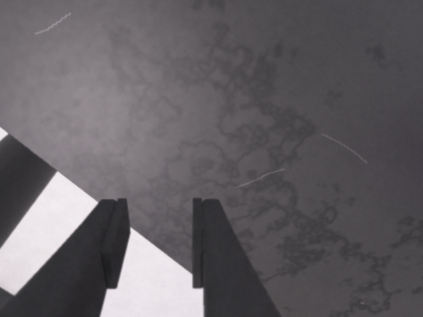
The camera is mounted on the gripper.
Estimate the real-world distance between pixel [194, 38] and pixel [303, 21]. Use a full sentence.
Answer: The distance from pixel [194, 38] to pixel [303, 21] is 4.8 centimeters.
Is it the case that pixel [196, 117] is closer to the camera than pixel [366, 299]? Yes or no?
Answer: yes
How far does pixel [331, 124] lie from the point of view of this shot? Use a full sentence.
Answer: Judging by eye, pixel [331, 124] is 17.8 centimeters from the camera.
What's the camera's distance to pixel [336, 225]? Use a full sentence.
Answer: Pixel [336, 225] appears at a camera distance of 20.9 centimeters.
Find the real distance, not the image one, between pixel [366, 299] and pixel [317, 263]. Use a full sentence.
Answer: Between pixel [366, 299] and pixel [317, 263], the distance is 4.9 centimeters.
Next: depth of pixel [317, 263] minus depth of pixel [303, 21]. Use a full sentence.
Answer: Relative to the camera, pixel [317, 263] is deeper than pixel [303, 21] by 6.9 centimeters.
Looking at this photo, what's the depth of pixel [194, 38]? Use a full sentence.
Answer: From the viewpoint of this photo, pixel [194, 38] is 15.9 centimeters away.
